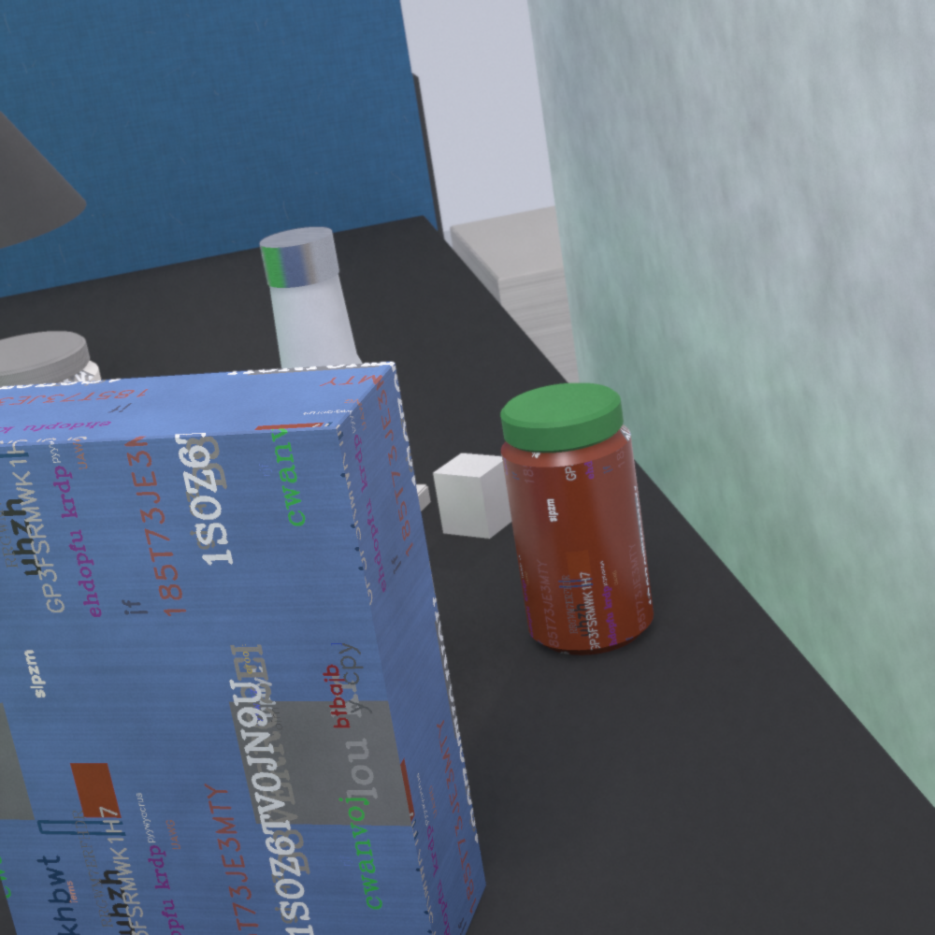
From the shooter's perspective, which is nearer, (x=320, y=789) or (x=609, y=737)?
(x=320, y=789)

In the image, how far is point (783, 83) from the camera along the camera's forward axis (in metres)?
1.097

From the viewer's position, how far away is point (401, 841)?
618 millimetres

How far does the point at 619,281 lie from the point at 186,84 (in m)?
0.453

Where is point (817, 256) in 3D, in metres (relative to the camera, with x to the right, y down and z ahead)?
(0.214, -0.129, 1.101)

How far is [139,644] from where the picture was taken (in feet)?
2.017

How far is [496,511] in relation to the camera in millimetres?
1013

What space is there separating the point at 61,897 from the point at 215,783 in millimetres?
89

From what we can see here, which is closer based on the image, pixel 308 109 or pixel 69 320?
pixel 69 320

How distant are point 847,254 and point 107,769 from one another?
0.587m

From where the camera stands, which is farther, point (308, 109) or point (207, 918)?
point (308, 109)

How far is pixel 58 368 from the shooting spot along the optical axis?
1.057 m

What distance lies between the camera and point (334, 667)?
0.598 meters

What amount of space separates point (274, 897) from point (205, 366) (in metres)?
0.815

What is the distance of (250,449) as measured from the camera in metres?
0.574

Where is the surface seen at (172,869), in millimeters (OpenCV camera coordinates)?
(-106, 144, 649)

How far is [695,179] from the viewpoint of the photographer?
132.4cm
